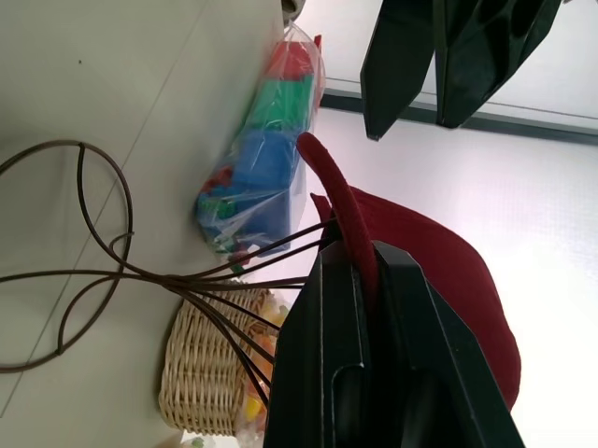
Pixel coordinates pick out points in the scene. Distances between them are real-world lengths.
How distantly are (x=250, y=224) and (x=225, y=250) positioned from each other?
5.3 centimetres

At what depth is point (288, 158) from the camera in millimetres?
372

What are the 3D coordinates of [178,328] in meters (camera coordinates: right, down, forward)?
(-0.119, 0.108, 0.379)

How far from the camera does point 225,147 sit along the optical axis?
0.410 metres

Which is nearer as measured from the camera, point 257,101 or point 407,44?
point 407,44

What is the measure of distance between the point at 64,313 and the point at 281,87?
1.064 feet

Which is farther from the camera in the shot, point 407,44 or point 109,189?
point 109,189

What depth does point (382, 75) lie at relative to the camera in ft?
0.466

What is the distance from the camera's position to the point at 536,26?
0.284ft

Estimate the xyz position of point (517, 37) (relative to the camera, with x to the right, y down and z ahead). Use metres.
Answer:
(0.053, -0.044, 0.086)

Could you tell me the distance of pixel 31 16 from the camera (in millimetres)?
129

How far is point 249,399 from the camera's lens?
37.6 centimetres

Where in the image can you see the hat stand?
[140,271]

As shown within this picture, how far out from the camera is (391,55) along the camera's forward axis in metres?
0.138

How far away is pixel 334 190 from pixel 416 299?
0.028 meters

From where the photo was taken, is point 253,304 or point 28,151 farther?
point 253,304

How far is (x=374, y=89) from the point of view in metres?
0.144

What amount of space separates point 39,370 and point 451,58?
227mm
